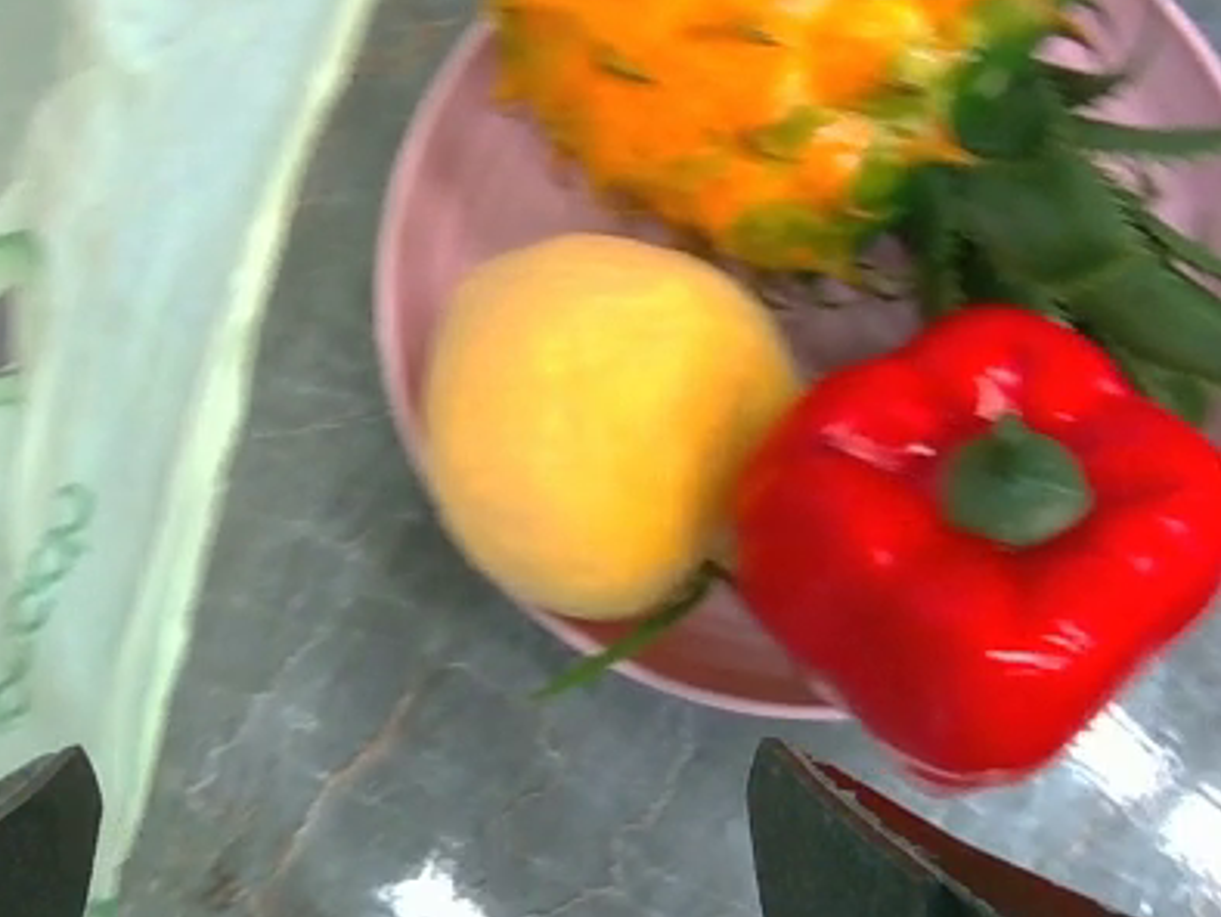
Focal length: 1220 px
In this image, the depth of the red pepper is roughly 187 mm.
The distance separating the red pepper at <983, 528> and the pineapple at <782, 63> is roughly 90 mm.
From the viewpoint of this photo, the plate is 305 mm away.
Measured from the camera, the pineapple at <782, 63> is 212 mm away.
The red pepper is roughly 66 mm across.
